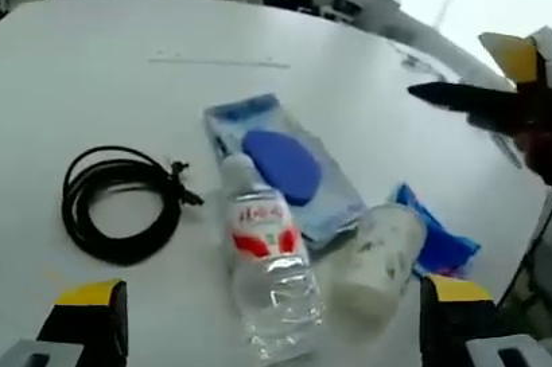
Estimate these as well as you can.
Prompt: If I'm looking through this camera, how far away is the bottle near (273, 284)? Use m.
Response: The depth is 0.168 meters.

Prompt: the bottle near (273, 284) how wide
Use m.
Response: Roughly 0.049 meters.

